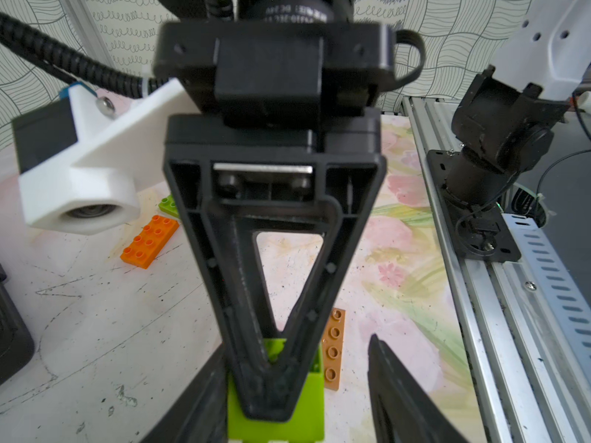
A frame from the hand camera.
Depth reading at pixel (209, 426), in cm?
7.6 centimetres

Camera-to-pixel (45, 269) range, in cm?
29.0 centimetres

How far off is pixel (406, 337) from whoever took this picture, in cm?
24.2 centimetres

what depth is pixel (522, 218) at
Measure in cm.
33.1 centimetres

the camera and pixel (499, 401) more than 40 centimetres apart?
nope

